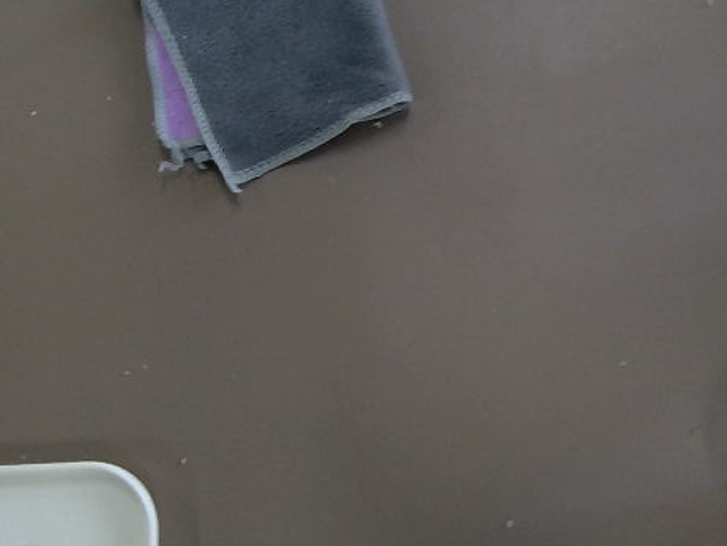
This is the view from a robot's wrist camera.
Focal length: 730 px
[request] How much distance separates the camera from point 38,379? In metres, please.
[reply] 0.388
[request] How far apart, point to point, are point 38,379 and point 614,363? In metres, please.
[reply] 0.292
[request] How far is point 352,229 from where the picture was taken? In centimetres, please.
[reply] 37.5
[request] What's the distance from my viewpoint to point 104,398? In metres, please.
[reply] 0.383
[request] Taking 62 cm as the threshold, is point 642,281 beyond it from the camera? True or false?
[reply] False
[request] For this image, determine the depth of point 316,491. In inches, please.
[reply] 14.4
